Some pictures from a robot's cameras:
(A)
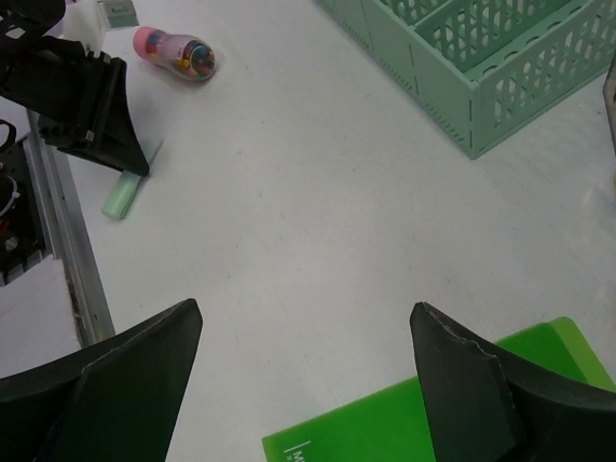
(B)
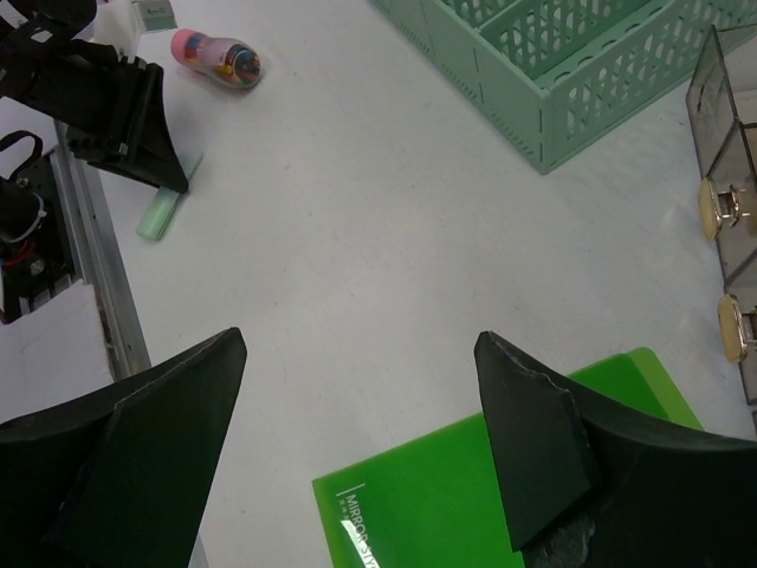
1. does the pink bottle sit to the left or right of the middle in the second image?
Left
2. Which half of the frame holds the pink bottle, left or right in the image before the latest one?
Left
